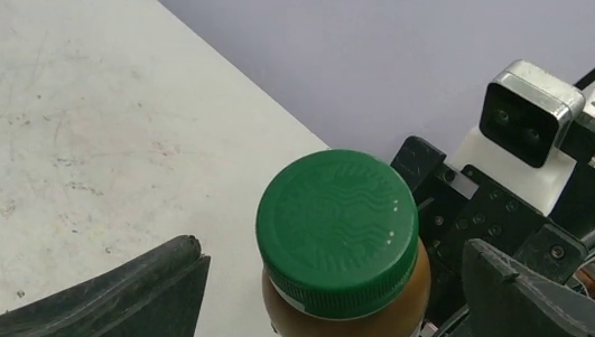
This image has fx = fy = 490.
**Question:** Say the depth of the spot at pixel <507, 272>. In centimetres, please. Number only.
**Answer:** 10.4

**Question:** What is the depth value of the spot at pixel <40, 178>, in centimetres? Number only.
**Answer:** 44.7

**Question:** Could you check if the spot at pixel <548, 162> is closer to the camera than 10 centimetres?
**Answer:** No.

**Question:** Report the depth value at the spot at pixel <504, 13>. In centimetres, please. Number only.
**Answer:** 67.0

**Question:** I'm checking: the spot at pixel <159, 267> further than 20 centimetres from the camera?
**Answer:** No.

